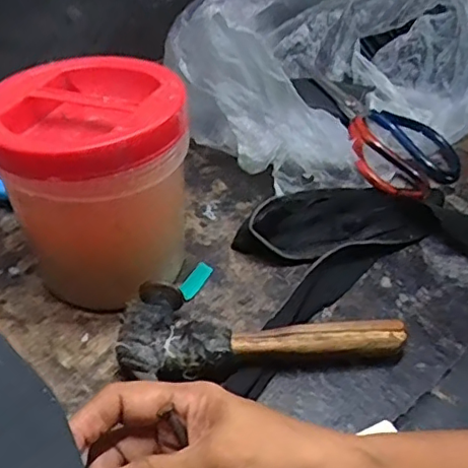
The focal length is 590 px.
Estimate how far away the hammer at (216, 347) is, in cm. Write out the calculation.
Edge pixels: (117, 333), (406, 333)
Actual size across the line of sight ≈ 20.3 cm
Size in pixels = 406 - 117 = 289 px
Depth = focal length × actual size / size in pixels = 590 × 20.3 / 289 = 41.4 cm
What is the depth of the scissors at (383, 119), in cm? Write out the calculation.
Edge pixels: (305, 78), (459, 159)
Actual size across the line of sight ≈ 16.7 cm
Size in pixels = √((459 - 305)² + (159 - 78)²) = 174 px
Depth = focal length × actual size / size in pixels = 590 × 16.7 / 174 = 56.6 cm
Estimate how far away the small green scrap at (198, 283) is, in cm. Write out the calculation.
Edge pixels: (210, 266), (184, 298)
Actual size across the line of sight ≈ 3.3 cm
Size in pixels = √((210 - 184)² + (298 - 266)²) = 41 px
Depth = focal length × actual size / size in pixels = 590 × 3.3 / 41 = 47.5 cm
